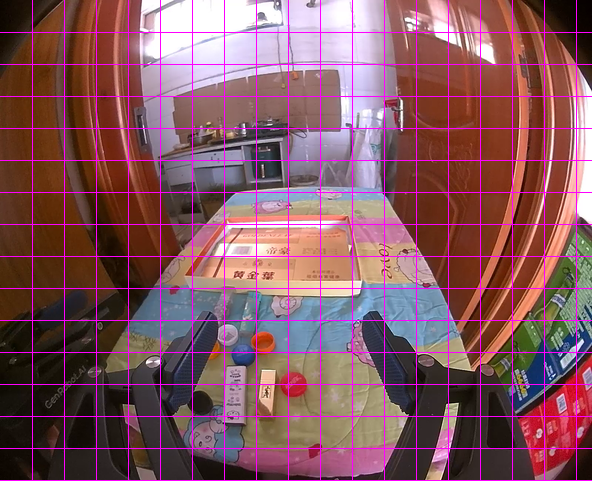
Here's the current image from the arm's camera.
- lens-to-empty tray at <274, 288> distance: 0.35 m
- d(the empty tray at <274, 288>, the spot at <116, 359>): 0.29 m
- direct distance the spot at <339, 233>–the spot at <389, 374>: 0.43 m
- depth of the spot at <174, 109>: 1.94 m
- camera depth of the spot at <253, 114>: 1.95 m
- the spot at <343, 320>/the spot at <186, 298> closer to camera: the spot at <343, 320>
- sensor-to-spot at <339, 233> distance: 0.49 m
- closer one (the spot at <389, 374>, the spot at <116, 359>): the spot at <389, 374>
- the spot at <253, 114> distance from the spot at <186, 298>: 2.16 m
